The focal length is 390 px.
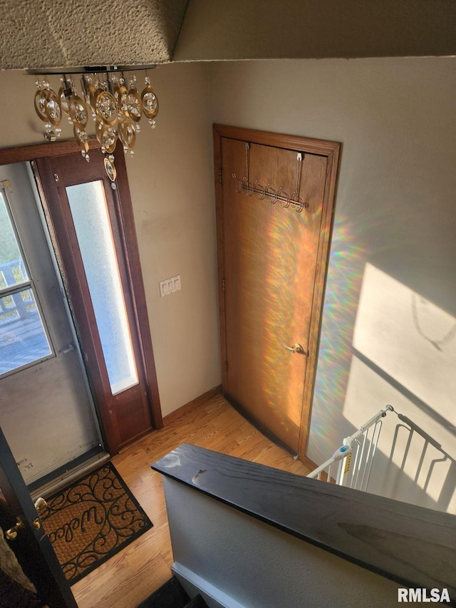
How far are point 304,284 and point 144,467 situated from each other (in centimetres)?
170

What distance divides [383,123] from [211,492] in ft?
4.83

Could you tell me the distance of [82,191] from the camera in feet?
6.98

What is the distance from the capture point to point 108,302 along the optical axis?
2461 mm

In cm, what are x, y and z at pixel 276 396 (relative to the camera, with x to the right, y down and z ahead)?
(34, 66, 280)

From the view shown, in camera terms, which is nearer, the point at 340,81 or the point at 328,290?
the point at 340,81

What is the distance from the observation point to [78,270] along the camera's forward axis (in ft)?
7.25

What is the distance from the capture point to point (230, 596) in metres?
1.30

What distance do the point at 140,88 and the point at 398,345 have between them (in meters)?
1.85

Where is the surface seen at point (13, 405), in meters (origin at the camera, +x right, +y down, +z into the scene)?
(-1.24, 0.59, 2.29)

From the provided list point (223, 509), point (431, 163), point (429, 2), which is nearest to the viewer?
point (429, 2)

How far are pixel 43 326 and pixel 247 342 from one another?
4.41 ft

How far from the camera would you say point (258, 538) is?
1006 mm

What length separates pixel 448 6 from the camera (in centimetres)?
28

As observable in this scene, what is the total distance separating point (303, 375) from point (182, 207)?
130 centimetres

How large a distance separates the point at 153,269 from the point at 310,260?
100 cm

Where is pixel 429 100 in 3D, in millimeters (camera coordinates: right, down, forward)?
(708, -714, 1390)

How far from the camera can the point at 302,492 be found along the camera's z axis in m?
0.88

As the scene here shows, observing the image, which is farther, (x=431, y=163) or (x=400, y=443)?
(x=400, y=443)

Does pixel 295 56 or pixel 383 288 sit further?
pixel 383 288

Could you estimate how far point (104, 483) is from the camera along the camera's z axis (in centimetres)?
267

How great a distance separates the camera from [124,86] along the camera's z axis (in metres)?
1.12

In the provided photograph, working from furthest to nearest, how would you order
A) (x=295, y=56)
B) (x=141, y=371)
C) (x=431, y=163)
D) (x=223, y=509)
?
(x=141, y=371) > (x=431, y=163) > (x=223, y=509) > (x=295, y=56)
